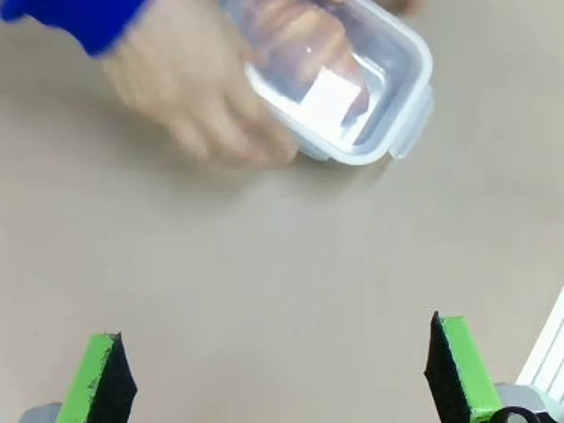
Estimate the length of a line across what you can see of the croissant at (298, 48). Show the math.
Actual size ≈ 12.0 cm
Edges: (236, 17), (364, 81)
Apparent size = √((364 - 236)² + (81 - 17)²) = 143 px
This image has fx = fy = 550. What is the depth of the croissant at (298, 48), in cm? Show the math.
Distance = focal length · actual size / apparent size = 550 · 12.0 / 143 = 46.2 cm
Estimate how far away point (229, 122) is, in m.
0.364
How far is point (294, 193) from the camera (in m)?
0.455
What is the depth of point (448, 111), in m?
0.496
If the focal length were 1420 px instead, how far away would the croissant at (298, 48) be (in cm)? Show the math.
Distance = focal length · actual size / apparent size = 1420 · 12.0 / 143 = 119.2 cm
